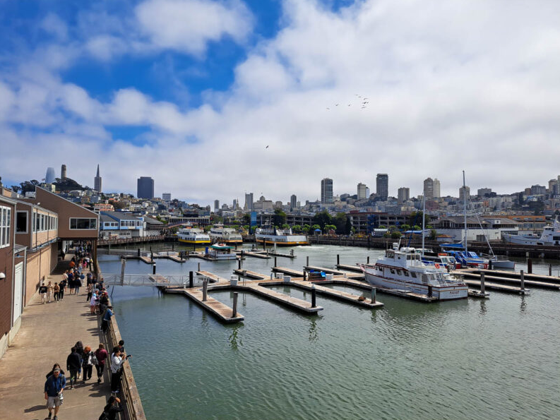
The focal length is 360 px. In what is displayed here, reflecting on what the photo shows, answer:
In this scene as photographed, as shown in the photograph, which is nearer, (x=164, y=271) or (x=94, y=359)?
(x=94, y=359)

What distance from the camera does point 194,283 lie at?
37.2m

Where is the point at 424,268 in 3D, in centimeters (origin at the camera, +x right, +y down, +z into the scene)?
(1390, 568, 3513)

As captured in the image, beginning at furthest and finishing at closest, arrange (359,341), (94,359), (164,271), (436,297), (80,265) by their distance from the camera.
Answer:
(164,271) > (80,265) > (436,297) > (359,341) > (94,359)

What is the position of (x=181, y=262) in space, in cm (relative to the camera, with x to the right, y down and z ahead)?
(-1725, 929, 6363)

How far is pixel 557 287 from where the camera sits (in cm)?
3817

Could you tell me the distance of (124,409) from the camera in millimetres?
11534

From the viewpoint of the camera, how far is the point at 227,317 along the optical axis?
84.2 ft

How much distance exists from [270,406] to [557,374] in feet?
46.0

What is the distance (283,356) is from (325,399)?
4.92 metres

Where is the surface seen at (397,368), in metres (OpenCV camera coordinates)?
(5.89, 7.95, 18.18)

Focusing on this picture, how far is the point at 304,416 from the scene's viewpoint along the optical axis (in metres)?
13.9

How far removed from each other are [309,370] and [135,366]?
8541 millimetres

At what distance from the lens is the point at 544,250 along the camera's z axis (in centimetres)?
7405

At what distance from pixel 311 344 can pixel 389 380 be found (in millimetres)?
5623

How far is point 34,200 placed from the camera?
34.1m

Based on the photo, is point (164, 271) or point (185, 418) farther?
point (164, 271)

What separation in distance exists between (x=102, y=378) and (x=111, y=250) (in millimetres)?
63111

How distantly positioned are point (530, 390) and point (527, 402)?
1320 mm

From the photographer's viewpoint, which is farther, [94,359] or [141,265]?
[141,265]

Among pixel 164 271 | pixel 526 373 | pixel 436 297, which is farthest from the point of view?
pixel 164 271

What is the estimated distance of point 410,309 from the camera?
30.4m

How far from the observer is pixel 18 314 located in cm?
1871
